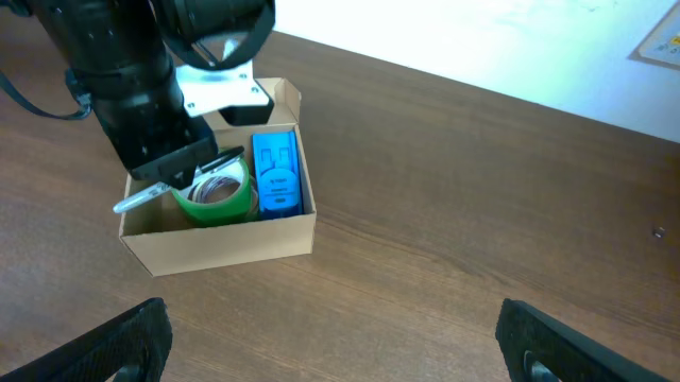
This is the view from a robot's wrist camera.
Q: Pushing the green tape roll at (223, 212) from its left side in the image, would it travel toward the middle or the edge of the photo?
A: The middle
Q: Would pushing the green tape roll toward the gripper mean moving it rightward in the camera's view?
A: Yes
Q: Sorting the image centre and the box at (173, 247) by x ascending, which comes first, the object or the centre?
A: The object
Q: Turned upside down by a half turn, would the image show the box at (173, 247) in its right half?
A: Yes
